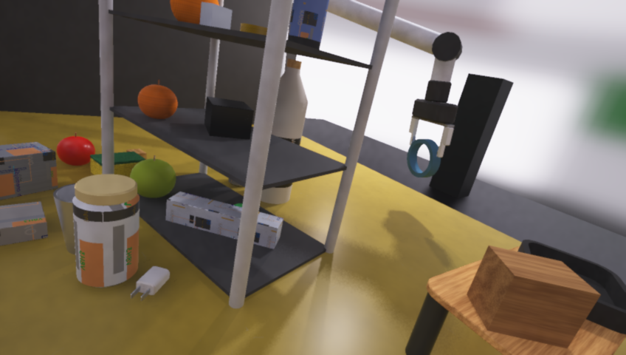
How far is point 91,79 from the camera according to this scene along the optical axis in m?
1.03

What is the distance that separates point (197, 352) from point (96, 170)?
0.50 m

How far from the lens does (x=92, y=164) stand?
2.157 ft

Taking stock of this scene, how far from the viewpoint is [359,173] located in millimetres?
1074

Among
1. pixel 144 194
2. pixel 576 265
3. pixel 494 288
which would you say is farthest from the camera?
pixel 144 194

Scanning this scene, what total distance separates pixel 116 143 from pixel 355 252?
28.66 inches

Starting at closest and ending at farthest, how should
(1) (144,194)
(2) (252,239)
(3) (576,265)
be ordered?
(2) (252,239) → (3) (576,265) → (1) (144,194)

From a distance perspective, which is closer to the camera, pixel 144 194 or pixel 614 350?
pixel 614 350

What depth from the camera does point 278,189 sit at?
70.1 cm

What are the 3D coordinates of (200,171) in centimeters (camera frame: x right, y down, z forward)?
(-28.0, -1.6, 77.6)

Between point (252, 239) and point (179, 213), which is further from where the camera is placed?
point (179, 213)

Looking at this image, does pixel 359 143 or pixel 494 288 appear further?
pixel 359 143

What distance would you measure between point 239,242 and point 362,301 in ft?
0.70

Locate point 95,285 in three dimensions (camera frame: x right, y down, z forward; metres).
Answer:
(-0.264, 0.131, 0.379)

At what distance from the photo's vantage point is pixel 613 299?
1.273ft

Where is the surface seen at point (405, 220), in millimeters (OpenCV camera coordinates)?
(229, 107, 773)

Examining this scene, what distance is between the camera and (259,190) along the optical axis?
349 millimetres

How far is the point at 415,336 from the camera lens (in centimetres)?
37.4

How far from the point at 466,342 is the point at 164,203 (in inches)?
21.72

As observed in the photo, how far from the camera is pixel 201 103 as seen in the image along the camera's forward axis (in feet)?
4.20

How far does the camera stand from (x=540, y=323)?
28.9cm

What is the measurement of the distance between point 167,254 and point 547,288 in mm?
471

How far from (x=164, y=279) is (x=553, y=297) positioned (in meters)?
0.43
